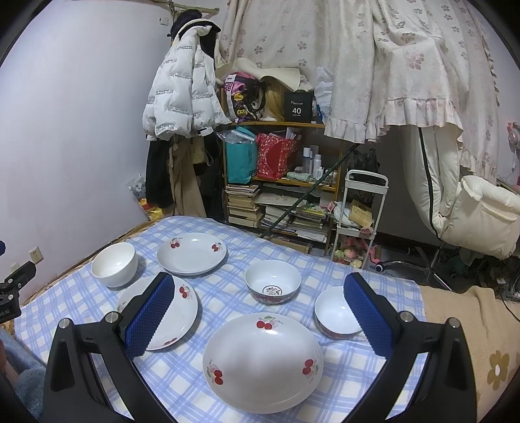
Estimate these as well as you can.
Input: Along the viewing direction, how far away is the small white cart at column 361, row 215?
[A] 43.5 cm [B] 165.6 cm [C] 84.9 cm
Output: C
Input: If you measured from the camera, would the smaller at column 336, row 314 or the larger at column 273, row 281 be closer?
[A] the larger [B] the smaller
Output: B
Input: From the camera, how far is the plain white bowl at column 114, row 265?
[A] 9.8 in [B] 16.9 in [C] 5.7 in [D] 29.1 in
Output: B
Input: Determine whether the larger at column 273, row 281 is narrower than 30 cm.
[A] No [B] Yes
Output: B
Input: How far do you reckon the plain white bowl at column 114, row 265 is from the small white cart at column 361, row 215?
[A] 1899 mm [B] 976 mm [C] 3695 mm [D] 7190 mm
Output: B
